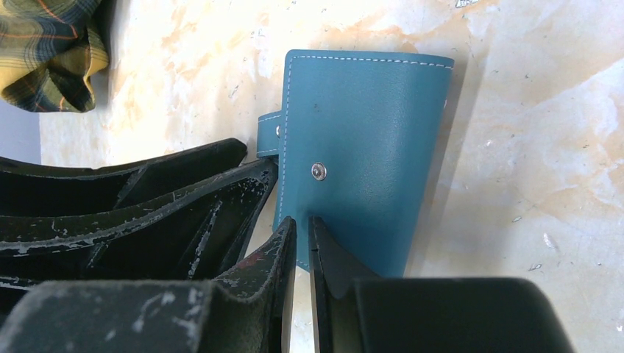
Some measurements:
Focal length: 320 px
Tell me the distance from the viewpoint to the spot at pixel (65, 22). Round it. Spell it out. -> twenty-eight centimetres
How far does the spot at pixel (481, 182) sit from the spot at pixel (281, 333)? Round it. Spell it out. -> nine centimetres
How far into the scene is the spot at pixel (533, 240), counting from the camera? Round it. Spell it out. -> eleven centimetres
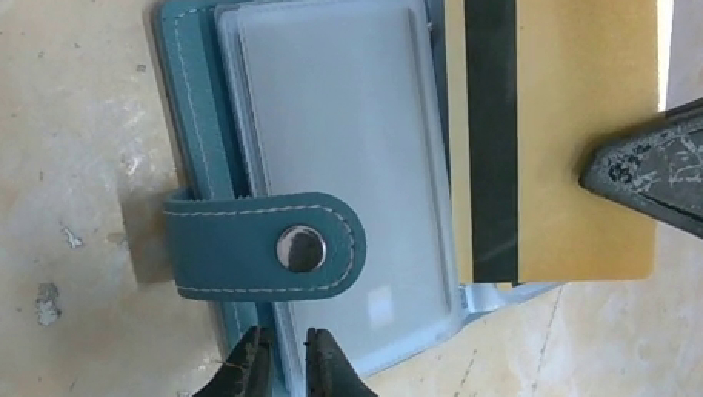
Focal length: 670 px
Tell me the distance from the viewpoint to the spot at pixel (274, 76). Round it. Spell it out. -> fifteen centimetres
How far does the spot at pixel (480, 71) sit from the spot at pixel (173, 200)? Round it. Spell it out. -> nine centimetres
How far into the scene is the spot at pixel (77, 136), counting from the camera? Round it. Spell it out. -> fourteen centimetres
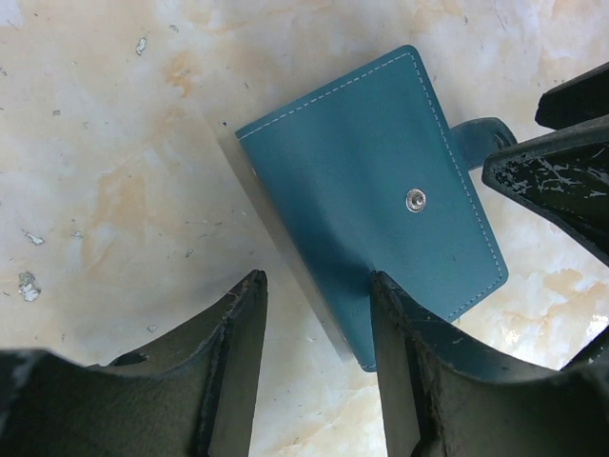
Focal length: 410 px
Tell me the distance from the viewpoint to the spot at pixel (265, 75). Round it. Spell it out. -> fifteen centimetres
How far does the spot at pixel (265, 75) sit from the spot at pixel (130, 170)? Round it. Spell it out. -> six centimetres
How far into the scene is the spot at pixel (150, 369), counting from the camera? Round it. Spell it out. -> seven centimetres
